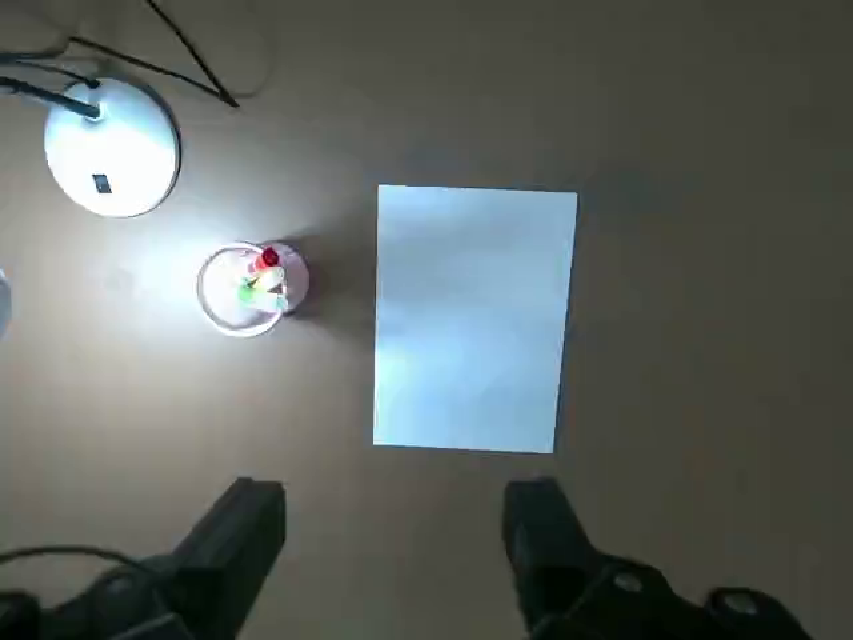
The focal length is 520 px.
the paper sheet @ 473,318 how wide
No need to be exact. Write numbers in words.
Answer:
twenty-one centimetres
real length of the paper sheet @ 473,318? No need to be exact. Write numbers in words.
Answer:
thirty centimetres
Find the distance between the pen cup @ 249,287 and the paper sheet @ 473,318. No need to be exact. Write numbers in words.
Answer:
twenty-four centimetres
